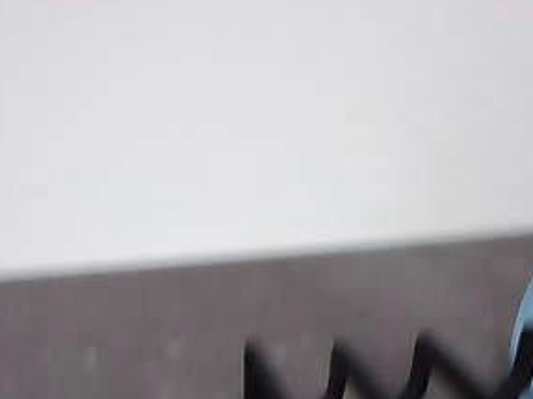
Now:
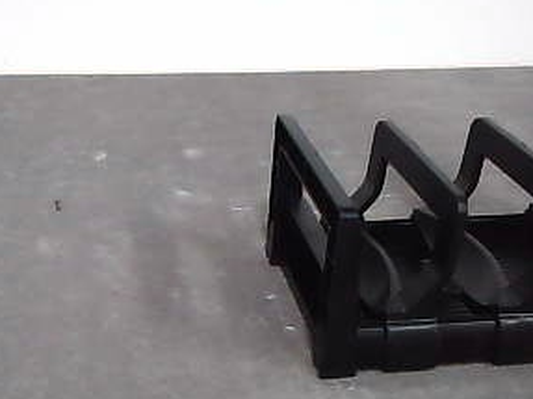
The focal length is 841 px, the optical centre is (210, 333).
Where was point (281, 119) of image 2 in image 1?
[249, 344]
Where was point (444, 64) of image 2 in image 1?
[400, 242]
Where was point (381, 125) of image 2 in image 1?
[336, 350]
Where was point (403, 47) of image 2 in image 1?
[361, 230]
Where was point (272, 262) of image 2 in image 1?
out of view
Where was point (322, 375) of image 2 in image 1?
out of view
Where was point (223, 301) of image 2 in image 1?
out of view
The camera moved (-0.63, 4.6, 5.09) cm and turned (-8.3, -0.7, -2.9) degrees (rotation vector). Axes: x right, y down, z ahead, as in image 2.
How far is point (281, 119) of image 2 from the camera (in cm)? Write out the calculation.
In image 1: (249, 344)
Lens distortion: small
Corrected for the turn = (249, 344) rotated by (8.3, 0.7, 2.9) degrees = (262, 224)
Shift in y = 224 − 119 = 105 px
Pixels from centre = 224 − 333 = -109 px
Depth = (focal length × move down − pixels from centre × move ahead) ÷ shift = (841 × 4.6 − (-109) × 5.09) ÷ 105 = (3868.6 − (-554.81)) ÷ 105 = 4423.41 ÷ 105 = 42.1 cm
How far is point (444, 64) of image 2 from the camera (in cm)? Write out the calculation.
In image 1: (400, 242)
Lens distortion: small
Corrected for the turn = (400, 242) rotated by (8.3, 0.7, 2.9) degrees = (424, 126)
Shift in y = 126 − 64 = 62 px
Pixels from centre = 126 − 333 = -207 px
Depth = (focal length × move down − pixels from centre × move ahead) ÷ shift = (841 × 4.6 − (-207) × 5.09) ÷ 62 = (3868.6 − (-1053.63)) ÷ 62 = 4922.23 ÷ 62 = 79.4 cm
